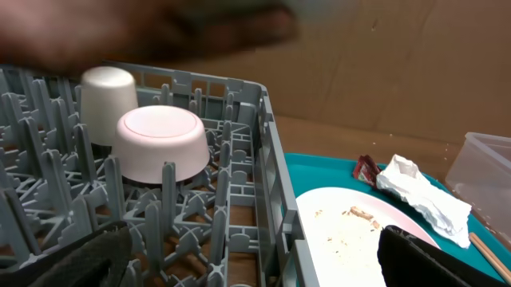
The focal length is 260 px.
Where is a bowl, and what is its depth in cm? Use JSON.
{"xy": [160, 134], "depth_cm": 28.4}
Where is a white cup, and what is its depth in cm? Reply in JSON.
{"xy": [108, 90], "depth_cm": 31.3}
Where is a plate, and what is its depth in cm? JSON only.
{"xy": [329, 199], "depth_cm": 34.1}
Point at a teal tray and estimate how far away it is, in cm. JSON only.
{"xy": [316, 171], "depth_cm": 44.1}
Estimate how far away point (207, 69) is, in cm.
57.2
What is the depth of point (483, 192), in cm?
40.4
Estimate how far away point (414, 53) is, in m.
0.547
